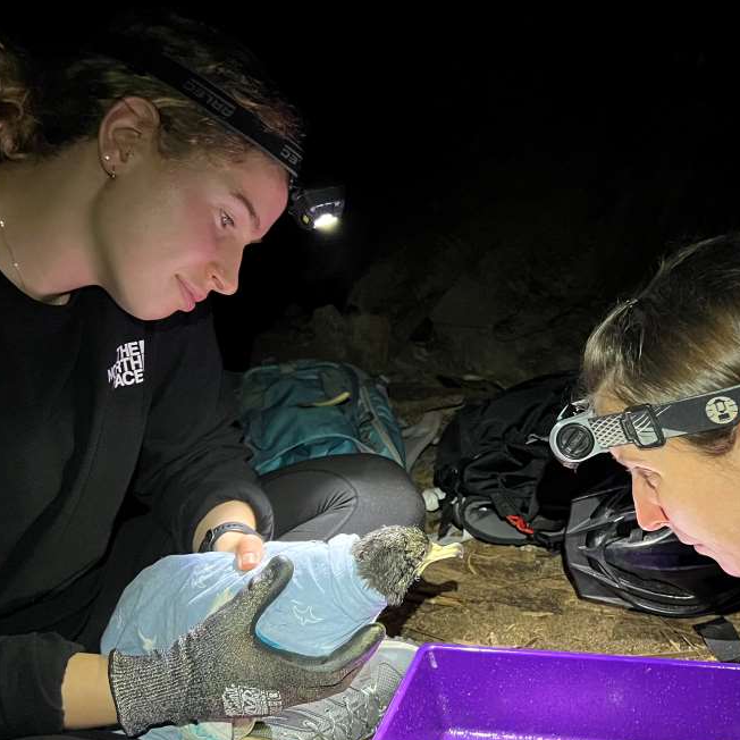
Question: Which has the larger distance to the camera, the teal backpack at [316, 413] or the gray work glove at [232, 667]?
Answer: The teal backpack.

Question: Hey, which is nearer the camera, the shoe at [336, 720] or the black backpack at [512, 465]?
Answer: The shoe.

